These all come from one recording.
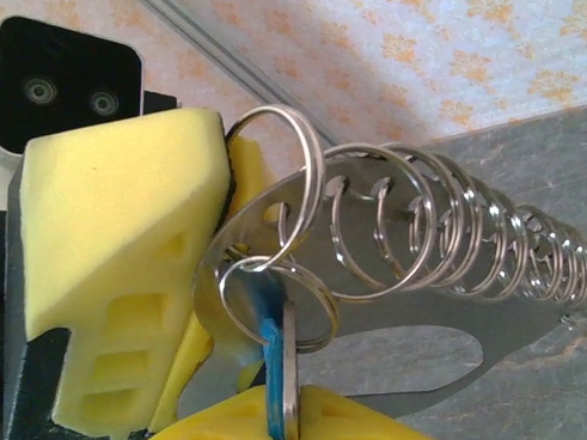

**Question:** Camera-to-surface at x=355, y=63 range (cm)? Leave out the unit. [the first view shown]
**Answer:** 67.7

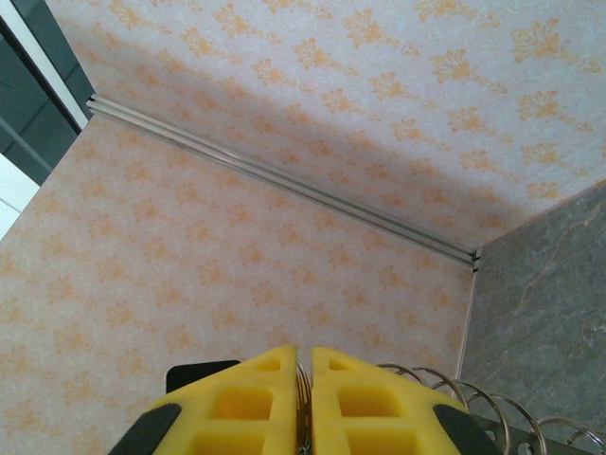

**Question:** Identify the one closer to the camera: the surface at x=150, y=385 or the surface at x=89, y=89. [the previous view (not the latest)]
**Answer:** surface at x=150, y=385

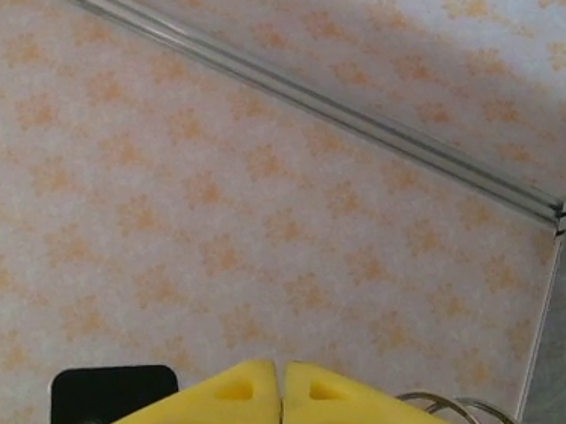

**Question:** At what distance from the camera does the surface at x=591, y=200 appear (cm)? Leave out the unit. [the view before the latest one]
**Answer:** 54.2

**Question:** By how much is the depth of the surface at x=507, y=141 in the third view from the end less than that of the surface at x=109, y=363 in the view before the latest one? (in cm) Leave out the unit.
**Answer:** 9.7

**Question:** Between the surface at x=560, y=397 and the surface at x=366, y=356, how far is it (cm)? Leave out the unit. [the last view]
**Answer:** 23.6

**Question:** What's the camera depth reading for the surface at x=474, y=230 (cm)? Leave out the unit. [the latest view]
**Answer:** 85.3

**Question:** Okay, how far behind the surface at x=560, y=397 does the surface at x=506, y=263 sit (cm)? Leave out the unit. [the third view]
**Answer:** 20.1

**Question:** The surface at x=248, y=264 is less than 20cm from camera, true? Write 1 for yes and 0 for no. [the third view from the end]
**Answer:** 1

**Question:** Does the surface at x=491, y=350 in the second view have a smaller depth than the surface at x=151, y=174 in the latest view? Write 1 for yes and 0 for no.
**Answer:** 1

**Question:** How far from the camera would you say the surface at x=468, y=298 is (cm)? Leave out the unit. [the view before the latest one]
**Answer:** 85.0

